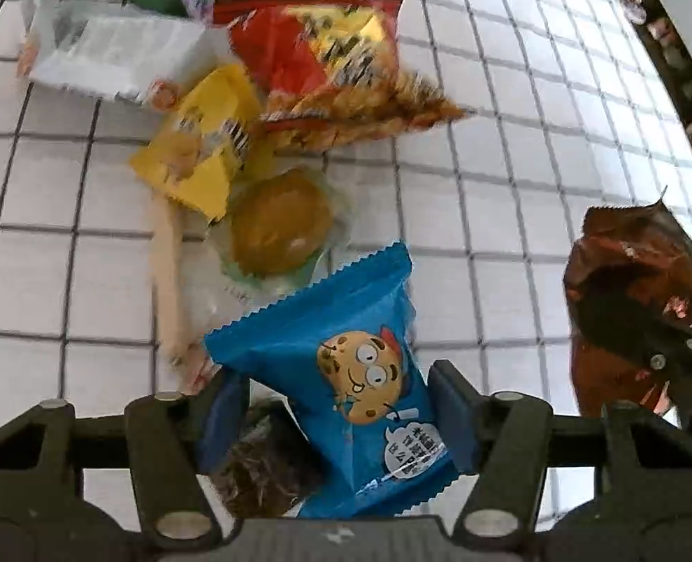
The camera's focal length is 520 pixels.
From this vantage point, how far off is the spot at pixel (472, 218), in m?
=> roughly 0.270 metres
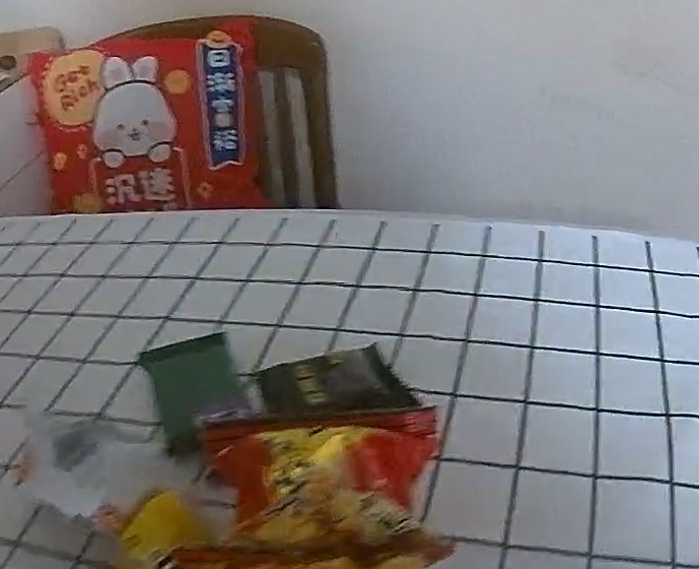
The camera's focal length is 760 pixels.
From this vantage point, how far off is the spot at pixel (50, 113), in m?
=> roughly 1.085 metres
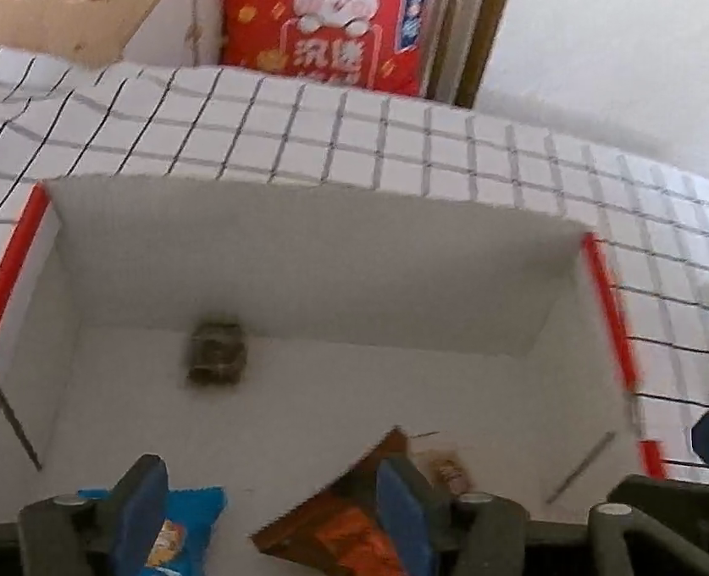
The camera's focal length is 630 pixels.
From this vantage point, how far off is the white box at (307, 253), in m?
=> roughly 0.319 metres
